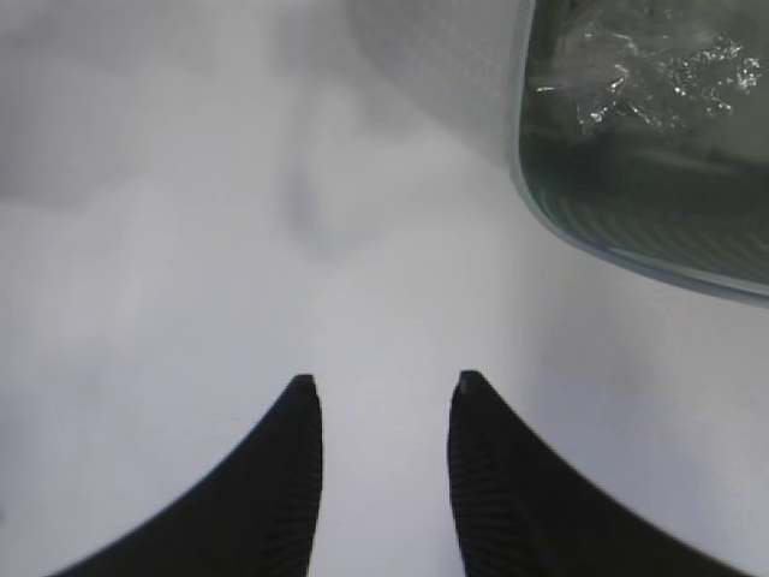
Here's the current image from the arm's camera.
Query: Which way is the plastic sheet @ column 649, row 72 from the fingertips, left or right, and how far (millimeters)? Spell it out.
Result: one hundred five millimetres to the right
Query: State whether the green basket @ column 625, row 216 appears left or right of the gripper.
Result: right
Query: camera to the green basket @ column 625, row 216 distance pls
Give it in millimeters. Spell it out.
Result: two hundred fifty-two millimetres
